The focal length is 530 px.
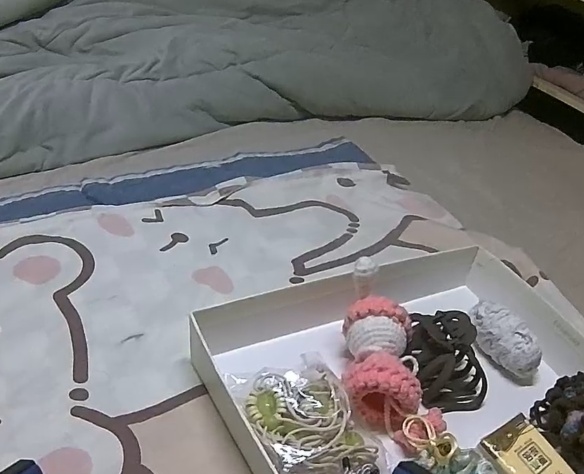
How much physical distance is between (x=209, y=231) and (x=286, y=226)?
3.35 inches

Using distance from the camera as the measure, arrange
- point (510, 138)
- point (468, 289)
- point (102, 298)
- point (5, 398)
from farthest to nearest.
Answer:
point (510, 138)
point (468, 289)
point (102, 298)
point (5, 398)

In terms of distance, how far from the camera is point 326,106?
0.912 m

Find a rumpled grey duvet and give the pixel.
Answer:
(92,55)

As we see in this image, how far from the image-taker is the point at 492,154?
3.068 ft

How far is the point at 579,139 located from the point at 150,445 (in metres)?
1.184

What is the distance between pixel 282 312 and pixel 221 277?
0.093m

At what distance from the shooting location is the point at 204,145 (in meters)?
0.764

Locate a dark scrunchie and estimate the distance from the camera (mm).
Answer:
(582,428), 330 mm

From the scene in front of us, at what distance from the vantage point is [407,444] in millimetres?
341

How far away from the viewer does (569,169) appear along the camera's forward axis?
0.950 m

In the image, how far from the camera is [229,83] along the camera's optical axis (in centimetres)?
81.2

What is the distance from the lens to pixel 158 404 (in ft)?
1.156

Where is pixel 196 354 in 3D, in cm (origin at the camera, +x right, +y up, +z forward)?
(-7.0, -8.5, 37.3)

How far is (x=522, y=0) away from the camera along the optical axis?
1374 mm

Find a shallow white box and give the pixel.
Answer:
[210,350]

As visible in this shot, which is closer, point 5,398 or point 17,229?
point 5,398

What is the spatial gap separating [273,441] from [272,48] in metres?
0.725

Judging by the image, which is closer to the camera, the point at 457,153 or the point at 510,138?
the point at 457,153

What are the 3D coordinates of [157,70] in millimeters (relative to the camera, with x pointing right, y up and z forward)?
(-195, 263, 765)

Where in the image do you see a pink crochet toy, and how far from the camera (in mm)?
(379, 383), 337 mm

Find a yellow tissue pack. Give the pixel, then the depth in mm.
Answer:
[531, 463], 317 mm
